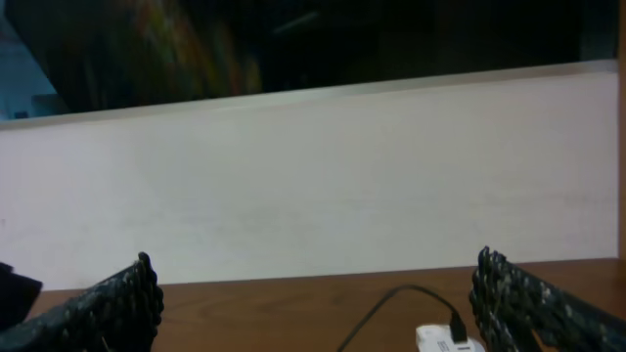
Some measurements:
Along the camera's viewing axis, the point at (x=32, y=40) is 65.9 centimeters out.
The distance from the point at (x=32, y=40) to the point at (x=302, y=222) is 68.1 centimeters.
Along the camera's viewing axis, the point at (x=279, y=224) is 64.9 centimeters out.
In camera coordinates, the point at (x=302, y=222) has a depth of 64.7 centimeters.
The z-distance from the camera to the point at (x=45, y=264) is 69.1 centimeters.
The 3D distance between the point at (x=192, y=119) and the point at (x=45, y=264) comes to 47.1 centimeters.
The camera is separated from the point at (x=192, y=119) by 62.1 centimeters.
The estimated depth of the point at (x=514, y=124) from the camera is 59.4 centimeters.
